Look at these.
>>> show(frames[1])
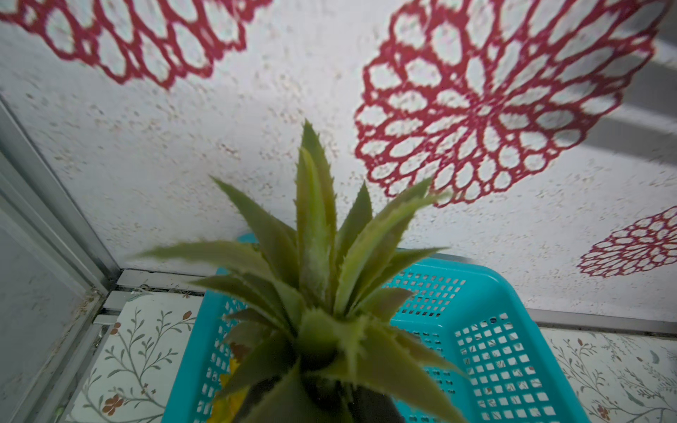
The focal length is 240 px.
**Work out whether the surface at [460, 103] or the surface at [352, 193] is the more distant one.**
the surface at [352, 193]

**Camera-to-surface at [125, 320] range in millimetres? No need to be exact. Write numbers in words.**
two hundred eighty-four millimetres

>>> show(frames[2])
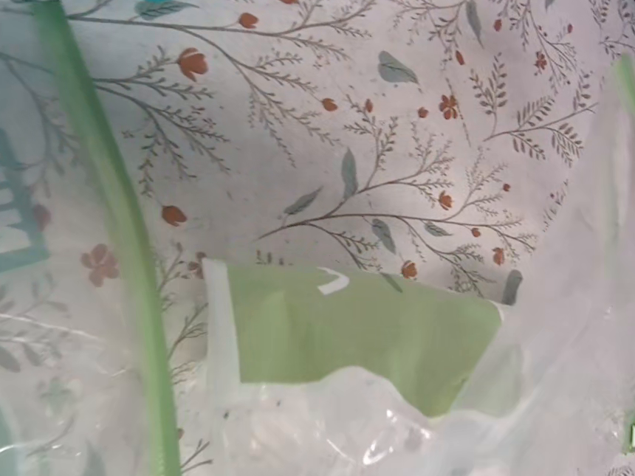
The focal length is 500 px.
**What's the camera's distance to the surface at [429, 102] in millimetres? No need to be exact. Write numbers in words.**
three hundred fourteen millimetres

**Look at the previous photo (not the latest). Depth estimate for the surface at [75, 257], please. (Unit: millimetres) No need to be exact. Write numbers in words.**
two hundred eighty-nine millimetres

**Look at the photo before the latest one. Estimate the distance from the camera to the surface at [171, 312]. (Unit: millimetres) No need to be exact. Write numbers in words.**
two hundred ninety-eight millimetres

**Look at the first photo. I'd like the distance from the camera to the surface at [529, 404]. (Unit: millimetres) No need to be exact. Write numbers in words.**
two hundred thirty-nine millimetres

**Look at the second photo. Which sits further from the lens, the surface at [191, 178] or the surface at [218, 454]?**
the surface at [191, 178]

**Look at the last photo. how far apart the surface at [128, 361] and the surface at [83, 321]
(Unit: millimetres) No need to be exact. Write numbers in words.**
twenty-five millimetres

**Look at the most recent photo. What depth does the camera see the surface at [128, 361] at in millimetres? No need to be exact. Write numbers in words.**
two hundred twenty-one millimetres

